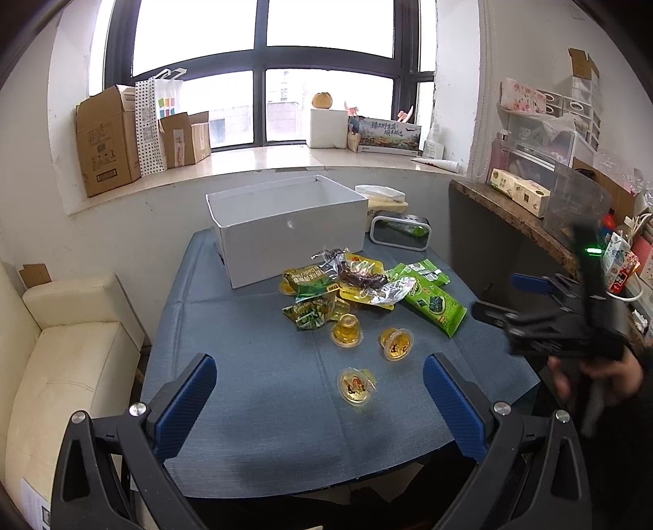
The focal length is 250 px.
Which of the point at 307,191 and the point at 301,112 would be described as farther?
the point at 301,112

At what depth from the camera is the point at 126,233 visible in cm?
61.2

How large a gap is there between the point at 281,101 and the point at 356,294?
1.093m

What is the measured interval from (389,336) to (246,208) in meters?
0.431

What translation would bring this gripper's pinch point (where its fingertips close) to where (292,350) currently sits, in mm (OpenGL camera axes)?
(-41, -59, -200)

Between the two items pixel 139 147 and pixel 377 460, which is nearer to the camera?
pixel 377 460

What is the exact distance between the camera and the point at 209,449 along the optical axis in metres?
0.211

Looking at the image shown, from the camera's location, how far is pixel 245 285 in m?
0.436

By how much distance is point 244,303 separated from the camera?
0.401m

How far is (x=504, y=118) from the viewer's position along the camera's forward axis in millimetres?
610

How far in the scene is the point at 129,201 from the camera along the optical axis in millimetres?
561

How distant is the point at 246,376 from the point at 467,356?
0.315 m

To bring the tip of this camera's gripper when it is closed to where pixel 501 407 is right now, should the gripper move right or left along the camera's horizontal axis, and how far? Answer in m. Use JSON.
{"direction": "right", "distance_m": 0.065}

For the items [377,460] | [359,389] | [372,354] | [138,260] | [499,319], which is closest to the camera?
[499,319]

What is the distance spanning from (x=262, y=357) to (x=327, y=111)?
3.214 ft

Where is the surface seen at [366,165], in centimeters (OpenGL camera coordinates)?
(13.8, 36.0, -71.0)

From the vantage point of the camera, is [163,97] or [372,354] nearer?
[372,354]

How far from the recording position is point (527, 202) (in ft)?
1.876

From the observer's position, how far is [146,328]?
858 mm

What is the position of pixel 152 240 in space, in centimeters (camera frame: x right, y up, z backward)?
(-53.9, 13.1, -65.5)

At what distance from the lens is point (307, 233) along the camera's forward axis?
17.44 inches

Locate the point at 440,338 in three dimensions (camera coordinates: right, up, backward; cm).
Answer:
(18.1, -8.6, -34.8)

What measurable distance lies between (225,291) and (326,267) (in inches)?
7.22

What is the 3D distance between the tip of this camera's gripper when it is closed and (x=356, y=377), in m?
0.158

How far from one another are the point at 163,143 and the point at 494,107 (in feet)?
4.096

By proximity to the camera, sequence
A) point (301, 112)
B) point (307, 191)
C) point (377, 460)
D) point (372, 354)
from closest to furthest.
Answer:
point (377, 460) → point (372, 354) → point (307, 191) → point (301, 112)

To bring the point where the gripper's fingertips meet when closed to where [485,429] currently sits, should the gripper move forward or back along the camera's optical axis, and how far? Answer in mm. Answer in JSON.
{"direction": "back", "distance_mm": 73}
